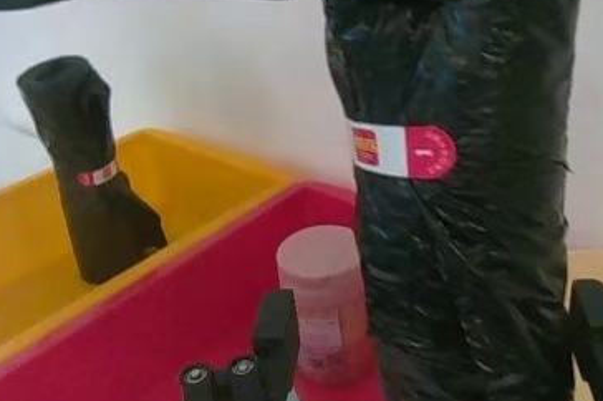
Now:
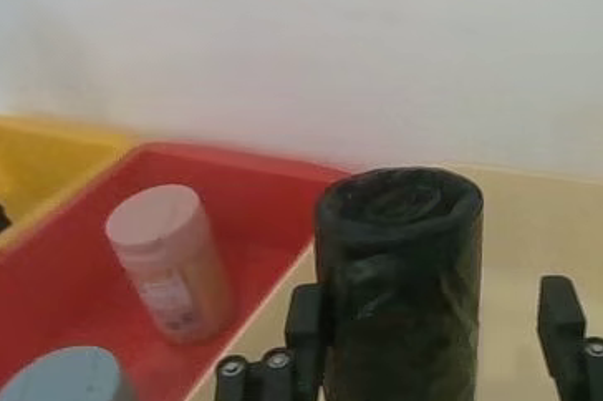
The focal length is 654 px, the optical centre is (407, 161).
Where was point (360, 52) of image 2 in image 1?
hidden
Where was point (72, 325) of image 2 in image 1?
[213, 345]
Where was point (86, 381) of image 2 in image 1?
out of view
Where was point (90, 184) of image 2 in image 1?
[253, 212]
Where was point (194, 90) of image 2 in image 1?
hidden
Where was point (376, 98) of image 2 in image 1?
hidden
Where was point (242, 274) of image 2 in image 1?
hidden
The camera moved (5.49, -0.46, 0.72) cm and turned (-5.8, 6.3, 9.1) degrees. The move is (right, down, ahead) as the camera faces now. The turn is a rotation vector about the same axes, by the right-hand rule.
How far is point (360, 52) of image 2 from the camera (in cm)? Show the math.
Match in image 1: hidden, so can't triangulate
Estimated depth ≈ 35.6 cm
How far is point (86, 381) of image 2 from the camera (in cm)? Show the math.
Match in image 1: out of view, so can't triangulate
Estimated depth ≈ 25.4 cm
